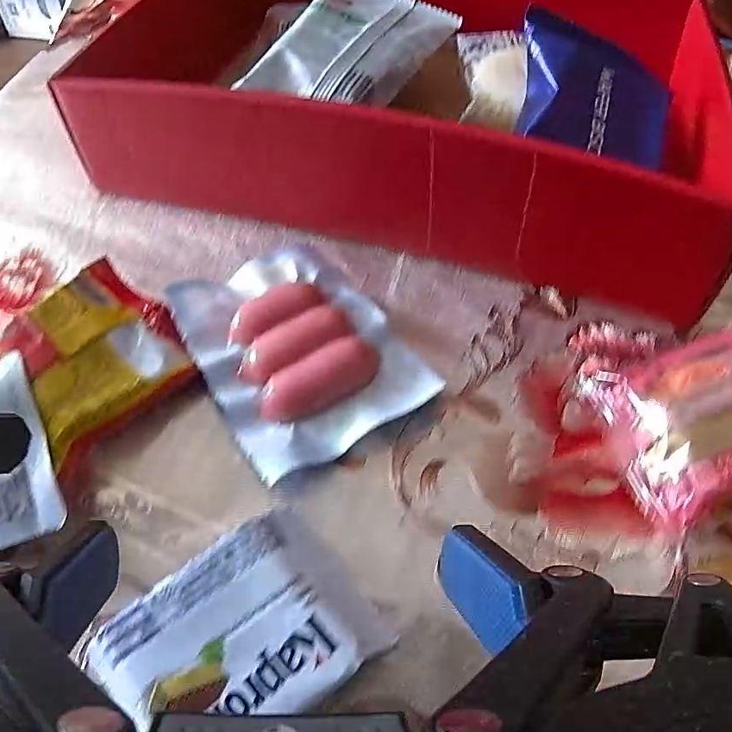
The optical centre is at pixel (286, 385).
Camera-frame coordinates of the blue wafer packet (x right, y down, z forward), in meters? (0.126, -0.117, 0.218)
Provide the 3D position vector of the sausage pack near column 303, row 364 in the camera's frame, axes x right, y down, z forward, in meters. (0.008, -0.007, 0.219)
